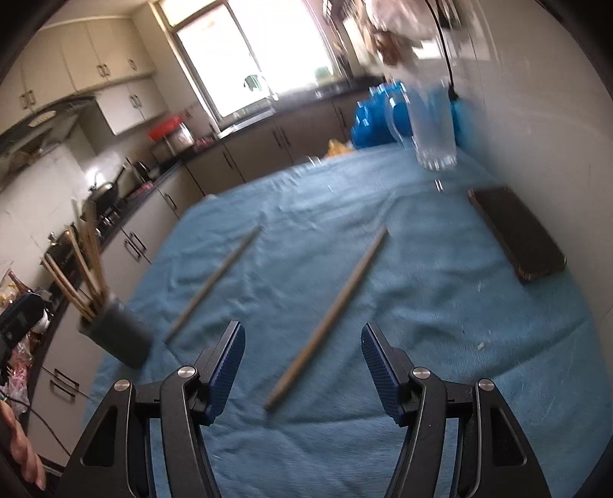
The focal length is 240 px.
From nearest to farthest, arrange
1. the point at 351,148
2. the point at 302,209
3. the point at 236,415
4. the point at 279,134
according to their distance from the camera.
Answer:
the point at 236,415, the point at 302,209, the point at 351,148, the point at 279,134

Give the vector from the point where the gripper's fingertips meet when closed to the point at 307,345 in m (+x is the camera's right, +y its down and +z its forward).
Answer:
(0.004, 0.036, 0.074)

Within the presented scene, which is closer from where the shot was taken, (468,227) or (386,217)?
(468,227)

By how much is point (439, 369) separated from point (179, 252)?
0.48 meters

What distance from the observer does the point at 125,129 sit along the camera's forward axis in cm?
111.5

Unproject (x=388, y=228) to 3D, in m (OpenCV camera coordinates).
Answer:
(0.108, -0.045, 0.277)

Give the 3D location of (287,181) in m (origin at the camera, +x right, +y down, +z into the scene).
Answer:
(-0.030, -0.178, 0.481)

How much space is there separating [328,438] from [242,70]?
224.3cm

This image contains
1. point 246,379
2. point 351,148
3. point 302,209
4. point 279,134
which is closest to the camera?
point 246,379

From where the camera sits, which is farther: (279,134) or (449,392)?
(279,134)

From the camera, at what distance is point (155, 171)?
4.803 ft

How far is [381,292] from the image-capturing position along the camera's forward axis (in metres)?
0.22

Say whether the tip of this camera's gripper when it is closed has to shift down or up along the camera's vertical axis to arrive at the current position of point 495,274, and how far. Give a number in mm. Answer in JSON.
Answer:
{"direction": "up", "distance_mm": 27}

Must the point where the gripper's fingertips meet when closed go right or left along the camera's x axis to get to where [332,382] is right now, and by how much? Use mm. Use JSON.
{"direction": "right", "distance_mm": 24}

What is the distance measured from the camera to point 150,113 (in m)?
1.34

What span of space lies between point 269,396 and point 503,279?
24.9cm

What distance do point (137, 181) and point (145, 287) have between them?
1673 mm

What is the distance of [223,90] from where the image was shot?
1.57 metres

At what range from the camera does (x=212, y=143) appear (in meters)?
1.33

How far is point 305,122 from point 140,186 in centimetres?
137.3

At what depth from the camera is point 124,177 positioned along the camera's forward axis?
140.3 centimetres

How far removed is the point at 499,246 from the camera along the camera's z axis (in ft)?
0.63

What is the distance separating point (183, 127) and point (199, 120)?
1.417 ft

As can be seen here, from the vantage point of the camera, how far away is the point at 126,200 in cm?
117.7

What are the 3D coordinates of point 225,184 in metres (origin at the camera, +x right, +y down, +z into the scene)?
(-0.553, -0.574, 1.561)

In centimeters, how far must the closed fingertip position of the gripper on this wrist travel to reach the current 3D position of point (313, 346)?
8.2

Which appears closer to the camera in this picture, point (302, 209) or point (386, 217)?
point (386, 217)
